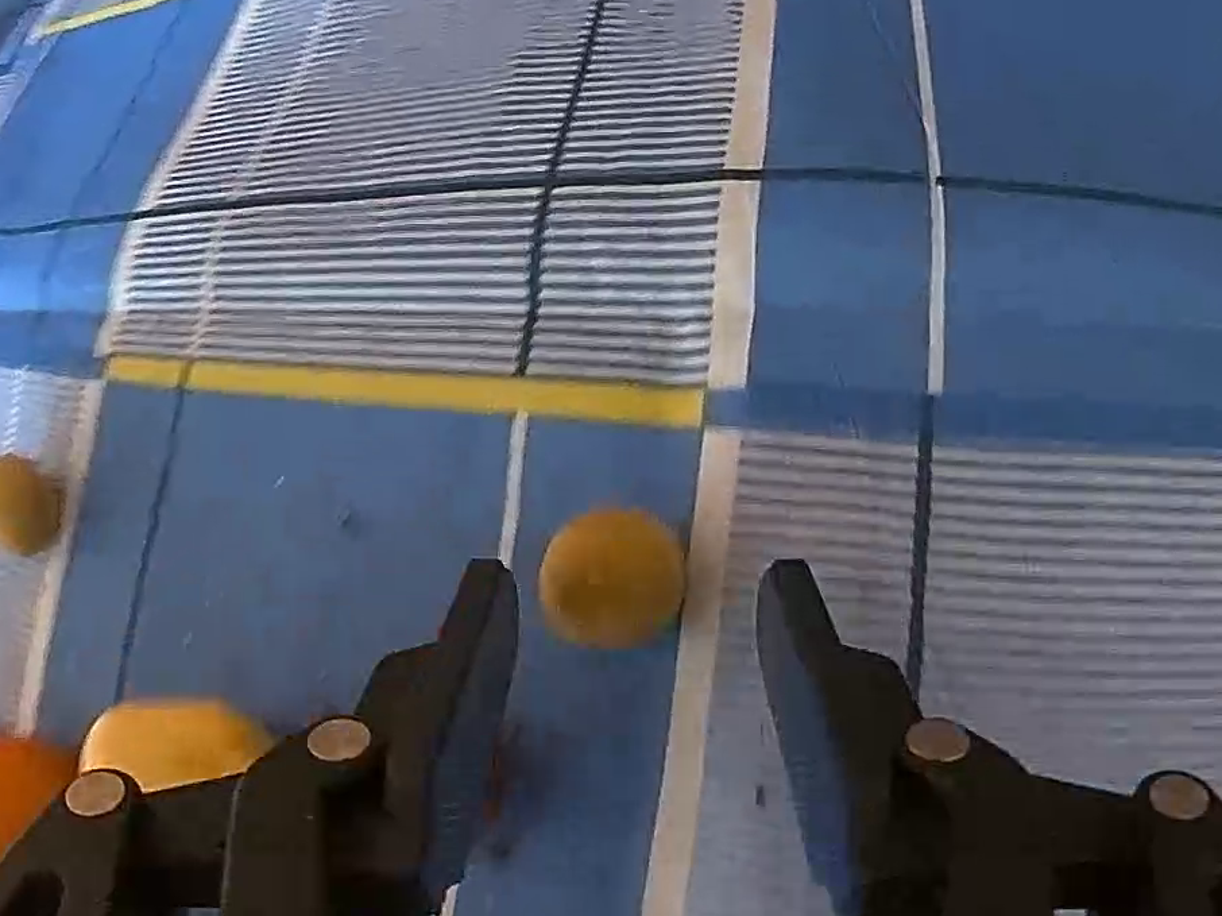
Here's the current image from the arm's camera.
Question: Give your best guess for how wide the small yellow fruit at 611,572 is. Report lengths in cm.
Answer: About 2.4cm across.

Question: What's the z-distance of the small tan round fruit at 12,499 from the camera in cm?
Answer: Close to 17.1cm.

Question: I want to know how far the small yellow fruit at 611,572 is from the camera. Report lengths in cm.
Answer: Depth: 12.9cm.

